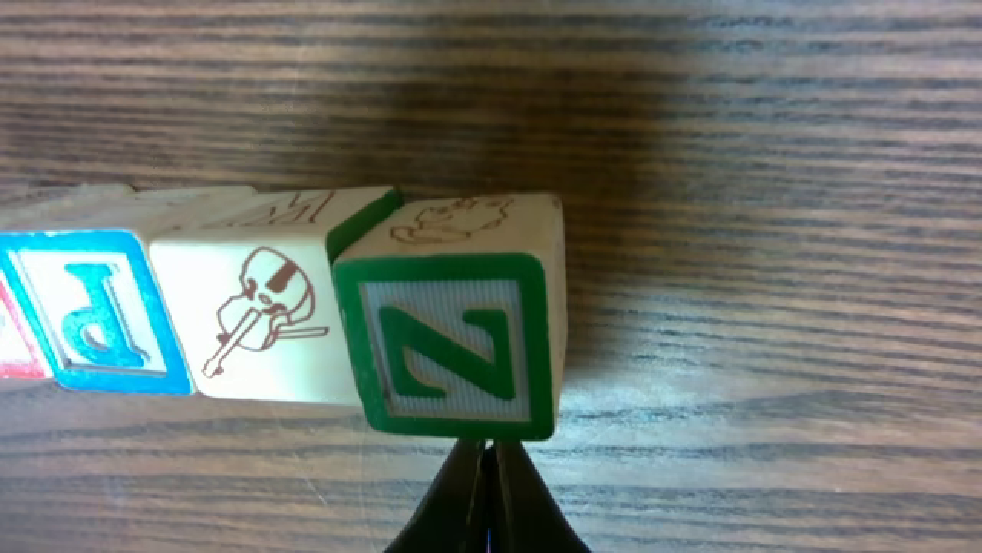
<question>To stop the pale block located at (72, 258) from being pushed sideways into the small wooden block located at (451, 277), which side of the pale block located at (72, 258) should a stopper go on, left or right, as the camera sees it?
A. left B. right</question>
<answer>B</answer>
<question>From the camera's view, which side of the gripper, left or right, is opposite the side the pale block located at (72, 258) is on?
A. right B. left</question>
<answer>A</answer>
